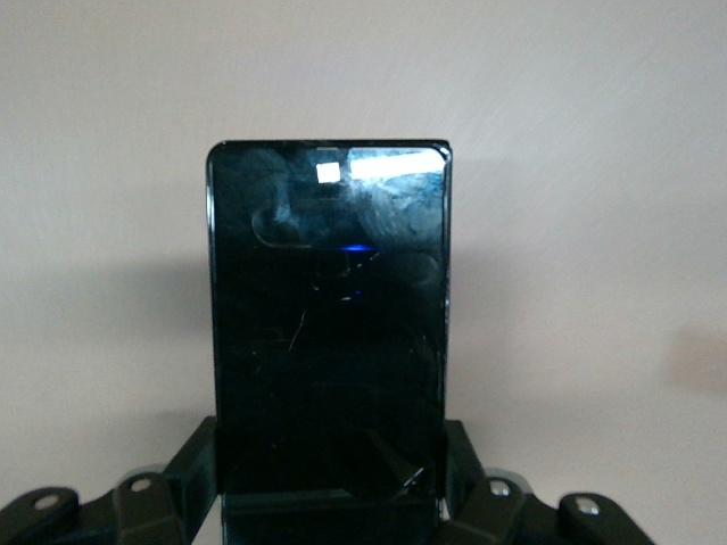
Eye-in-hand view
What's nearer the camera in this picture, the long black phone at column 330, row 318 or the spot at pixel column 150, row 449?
The long black phone at column 330, row 318 is the nearer one.
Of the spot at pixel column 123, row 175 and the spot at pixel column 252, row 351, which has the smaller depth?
It's the spot at pixel column 252, row 351.
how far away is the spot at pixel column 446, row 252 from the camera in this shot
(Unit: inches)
About 4.8 inches.
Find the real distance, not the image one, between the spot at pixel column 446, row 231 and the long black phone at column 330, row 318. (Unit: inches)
Around 1.6 inches, point to point.
